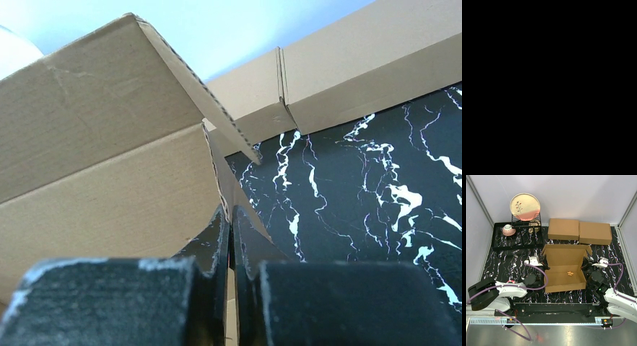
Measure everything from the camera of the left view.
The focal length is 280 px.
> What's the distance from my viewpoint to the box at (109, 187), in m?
0.175
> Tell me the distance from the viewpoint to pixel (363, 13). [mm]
450
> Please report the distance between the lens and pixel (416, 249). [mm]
264
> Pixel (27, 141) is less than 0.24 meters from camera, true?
yes
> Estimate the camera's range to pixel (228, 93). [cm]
52.2
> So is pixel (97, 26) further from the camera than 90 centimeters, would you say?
no
